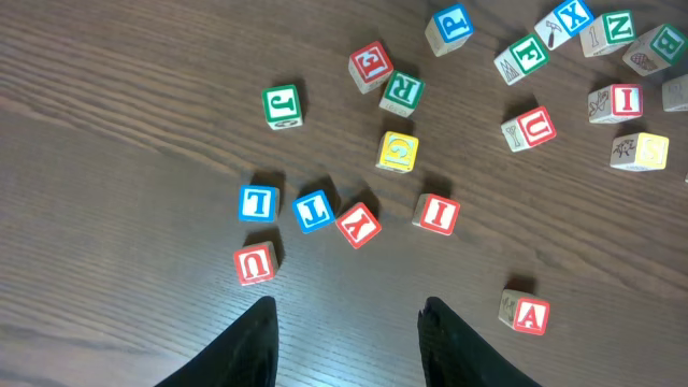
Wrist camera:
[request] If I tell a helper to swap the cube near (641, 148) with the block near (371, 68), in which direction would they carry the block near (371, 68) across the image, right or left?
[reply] Right
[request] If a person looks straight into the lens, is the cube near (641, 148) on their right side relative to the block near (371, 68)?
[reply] No
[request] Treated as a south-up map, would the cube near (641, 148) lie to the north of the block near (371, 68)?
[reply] Yes
